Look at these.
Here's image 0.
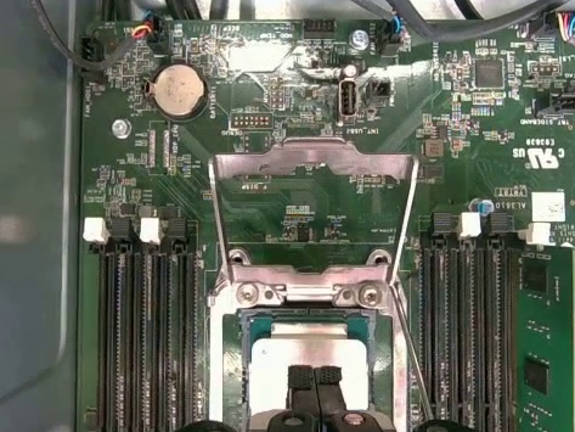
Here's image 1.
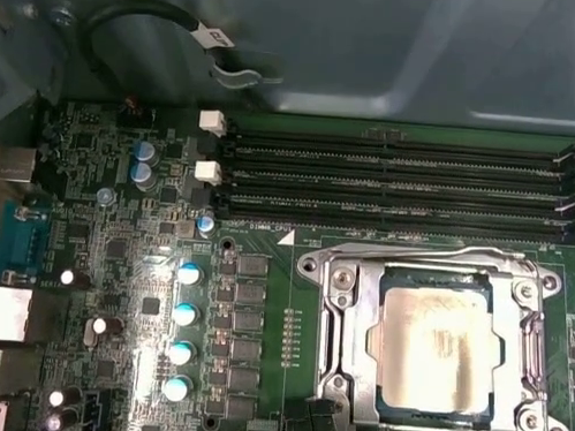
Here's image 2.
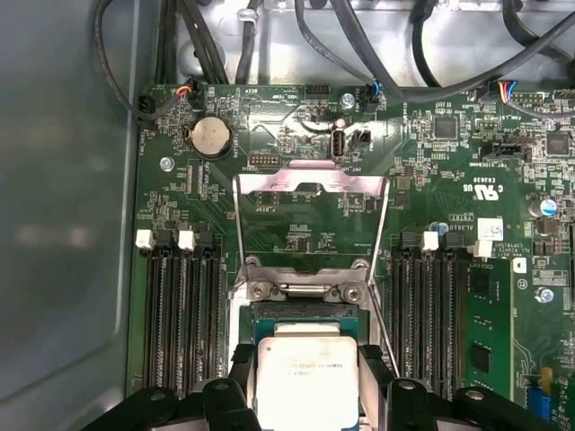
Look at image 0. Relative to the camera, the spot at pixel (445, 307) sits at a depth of 0.186 m.
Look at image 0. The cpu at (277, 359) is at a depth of 0.178 m.
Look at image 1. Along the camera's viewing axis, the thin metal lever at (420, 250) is 0.178 m out.
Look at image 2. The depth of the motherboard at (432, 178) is 0.184 m.
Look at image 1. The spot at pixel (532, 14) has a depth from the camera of 0.132 m.
